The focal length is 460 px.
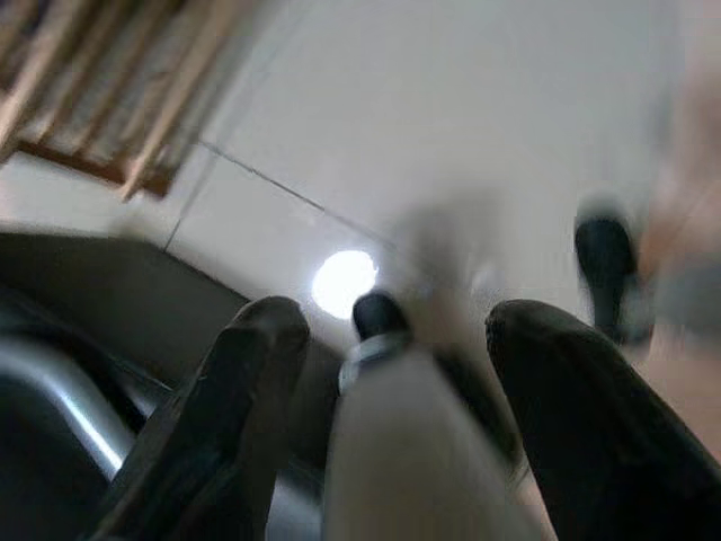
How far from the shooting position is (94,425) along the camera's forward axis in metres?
0.270

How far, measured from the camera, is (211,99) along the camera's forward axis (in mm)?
651

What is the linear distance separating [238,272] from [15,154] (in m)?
0.337

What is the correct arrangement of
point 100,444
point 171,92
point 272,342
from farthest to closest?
point 171,92
point 100,444
point 272,342

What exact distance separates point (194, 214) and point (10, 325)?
1.321ft

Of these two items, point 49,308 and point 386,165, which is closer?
point 49,308

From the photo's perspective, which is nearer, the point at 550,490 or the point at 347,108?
the point at 550,490

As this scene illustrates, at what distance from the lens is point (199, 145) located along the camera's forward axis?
2.164 feet

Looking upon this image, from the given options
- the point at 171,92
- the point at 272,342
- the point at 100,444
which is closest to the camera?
the point at 272,342

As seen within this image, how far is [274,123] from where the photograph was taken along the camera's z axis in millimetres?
650

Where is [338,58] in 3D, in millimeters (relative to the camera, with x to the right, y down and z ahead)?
(-37, -294, 636)

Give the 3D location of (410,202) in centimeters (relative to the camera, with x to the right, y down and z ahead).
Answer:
(6.3, -9.3, 63.6)

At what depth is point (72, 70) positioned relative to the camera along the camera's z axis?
15.46 inches

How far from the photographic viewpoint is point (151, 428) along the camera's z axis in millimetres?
63

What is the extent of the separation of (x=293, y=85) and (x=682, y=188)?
538mm

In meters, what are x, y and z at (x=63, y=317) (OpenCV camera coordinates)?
(-0.201, 0.032, 0.303)

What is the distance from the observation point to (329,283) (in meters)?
0.656

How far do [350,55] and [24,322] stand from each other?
51.7 centimetres

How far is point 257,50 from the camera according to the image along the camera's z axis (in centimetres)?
64.3

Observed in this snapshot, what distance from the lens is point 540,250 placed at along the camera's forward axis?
61.5 cm

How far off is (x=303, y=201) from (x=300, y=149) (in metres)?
0.073

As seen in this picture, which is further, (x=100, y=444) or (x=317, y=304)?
(x=317, y=304)

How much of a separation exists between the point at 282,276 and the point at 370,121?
0.252 meters
